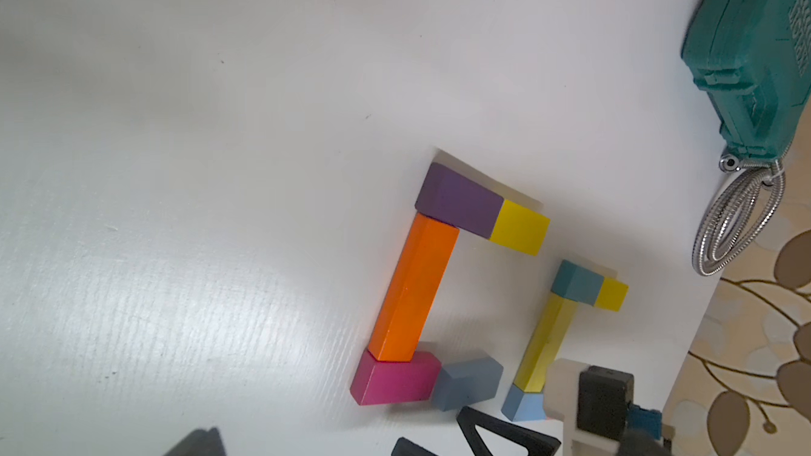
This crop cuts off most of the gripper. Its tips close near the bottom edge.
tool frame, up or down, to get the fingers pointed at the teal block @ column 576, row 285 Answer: In the gripper's own frame, pointing straight at the teal block @ column 576, row 285 requires the gripper to move down.
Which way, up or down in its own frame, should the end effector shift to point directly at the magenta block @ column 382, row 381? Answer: Go down.
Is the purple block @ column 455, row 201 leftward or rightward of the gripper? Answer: I'd say right.
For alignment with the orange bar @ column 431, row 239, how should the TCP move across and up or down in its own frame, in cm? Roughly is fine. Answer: It's 1 cm to the right and 3 cm down in the gripper's frame.
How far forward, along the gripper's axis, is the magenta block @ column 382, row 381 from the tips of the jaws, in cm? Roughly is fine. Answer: 12 cm ahead.
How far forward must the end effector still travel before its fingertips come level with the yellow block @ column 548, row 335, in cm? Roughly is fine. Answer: 22 cm.
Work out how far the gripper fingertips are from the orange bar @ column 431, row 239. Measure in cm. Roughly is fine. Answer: Around 16 cm, I'd say.
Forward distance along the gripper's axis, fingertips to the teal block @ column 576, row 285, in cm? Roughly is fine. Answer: Around 24 cm forward.
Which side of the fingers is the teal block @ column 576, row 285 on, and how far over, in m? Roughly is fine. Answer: Looks like 0.14 m to the right.
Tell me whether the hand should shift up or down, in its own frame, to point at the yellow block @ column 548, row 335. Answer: Shift down.
